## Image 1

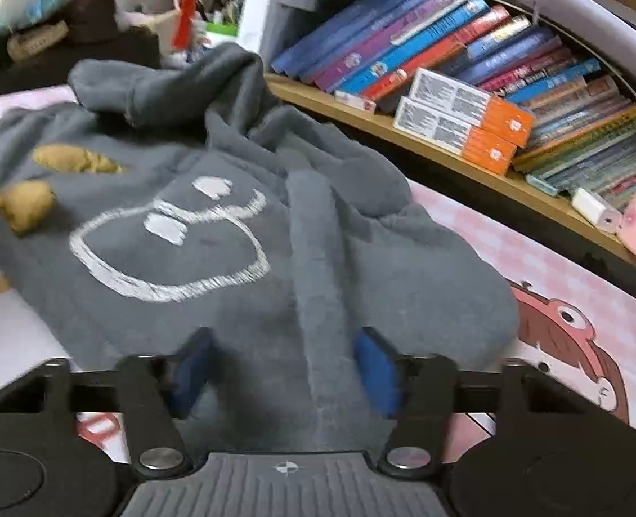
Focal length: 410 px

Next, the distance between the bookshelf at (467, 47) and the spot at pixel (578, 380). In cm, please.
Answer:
39.0
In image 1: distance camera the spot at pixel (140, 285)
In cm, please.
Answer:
18.4
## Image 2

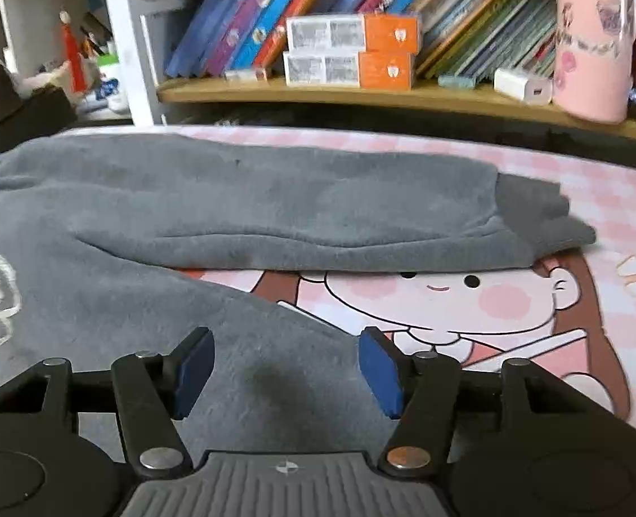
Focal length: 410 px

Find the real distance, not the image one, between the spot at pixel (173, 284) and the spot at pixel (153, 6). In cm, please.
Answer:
43.9
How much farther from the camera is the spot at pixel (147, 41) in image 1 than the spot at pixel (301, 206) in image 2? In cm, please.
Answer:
29.5
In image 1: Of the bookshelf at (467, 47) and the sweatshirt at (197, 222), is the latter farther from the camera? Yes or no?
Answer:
No.
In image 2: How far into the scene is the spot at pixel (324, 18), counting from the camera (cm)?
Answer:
38.1
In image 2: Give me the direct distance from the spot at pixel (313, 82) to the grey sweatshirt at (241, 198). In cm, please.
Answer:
21.7
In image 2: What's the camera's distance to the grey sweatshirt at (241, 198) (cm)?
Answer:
27.8
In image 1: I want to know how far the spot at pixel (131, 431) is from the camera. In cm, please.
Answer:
6.2
